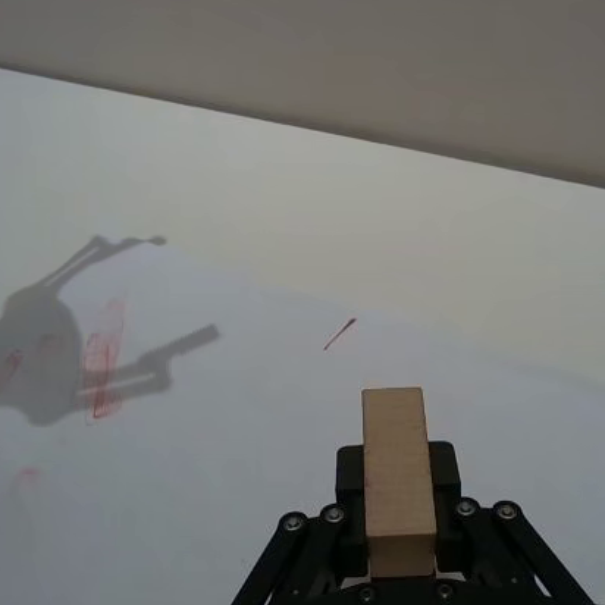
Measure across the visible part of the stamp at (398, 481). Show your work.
True size: about 1.8 cm
Opposite edges: (363, 484), (431, 480)
Size in the image = sqrt((431 - 363)^2 + (484 - 480)^2) = 68 px
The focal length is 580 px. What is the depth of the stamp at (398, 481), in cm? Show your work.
Depth = focal length * true size / size in the image = 580 * 1.8 / 68 = 15.4 cm
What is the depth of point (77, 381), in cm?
26.8
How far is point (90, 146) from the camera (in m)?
0.398
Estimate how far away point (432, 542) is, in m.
0.143
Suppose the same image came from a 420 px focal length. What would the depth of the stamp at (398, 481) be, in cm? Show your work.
Depth = focal length * true size / size in the image = 420 * 1.8 / 68 = 11.1 cm
